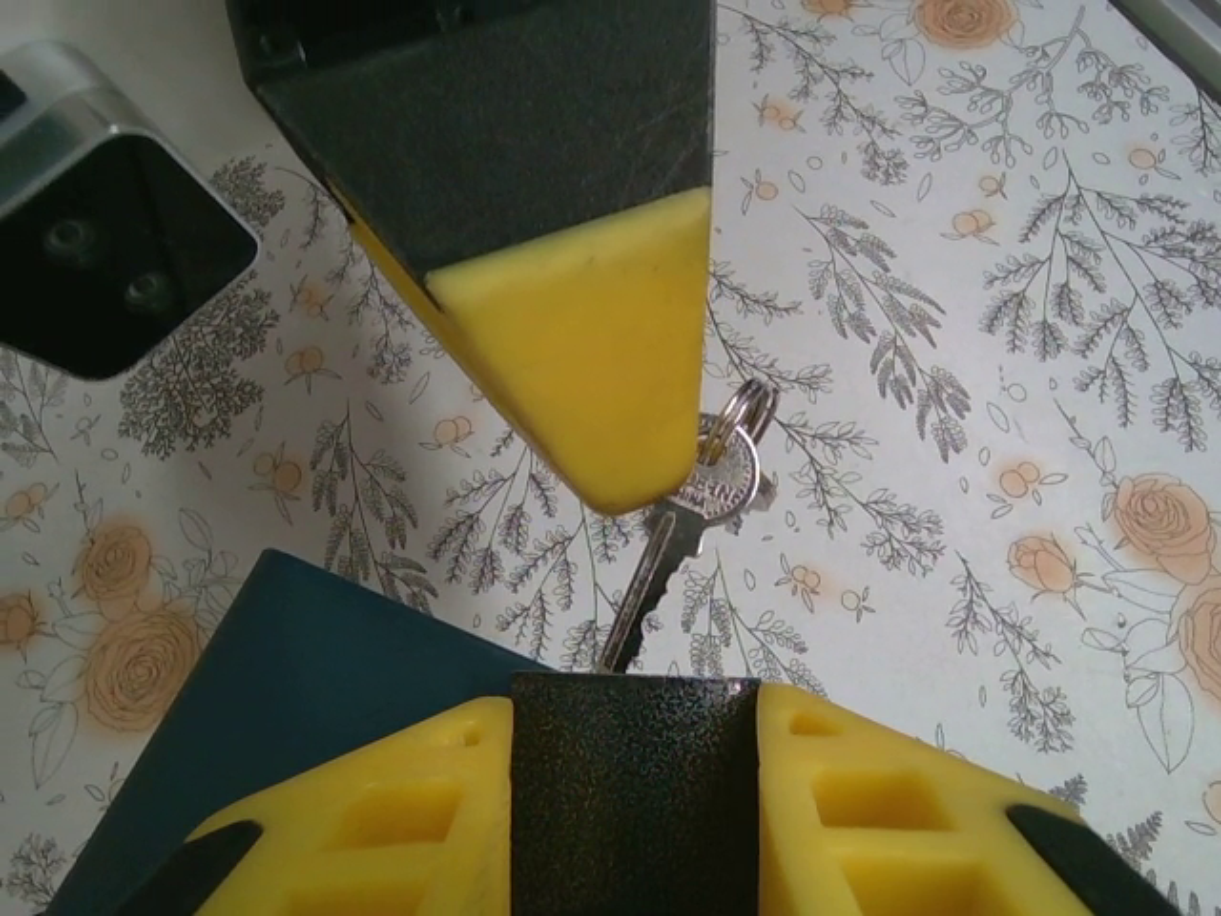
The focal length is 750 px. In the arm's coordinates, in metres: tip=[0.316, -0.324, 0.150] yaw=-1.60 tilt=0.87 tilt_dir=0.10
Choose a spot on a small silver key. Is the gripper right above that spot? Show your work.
Small silver key: pixel (718, 491)
Where the gripper would land: (631, 731)
Gap right in the picture ≈ 0.012 m
Gap up in the picture ≈ 0.031 m
Picture right, in the arm's axes = (cos(yaw), sin(yaw)) = (cos(-1.60), sin(-1.60)) = (-0.029, -1.000)
Picture up, in the arm's axes = (-sin(yaw), cos(yaw)) = (1.000, -0.029)
Move = gap right × picture right + gap up × picture up = 0.012 × (-0.029, -1.000) + 0.031 × (1.000, -0.029) = (0.031, -0.013) m
New position = tip + move = (0.316, -0.324) + (0.031, -0.013) = (0.347, -0.337) m
Length of the move = √(0.031² + (-0.013)²) = 0.034 m
Lined up (within 0.02 m)? 0.034 ≥ 0.02, so no
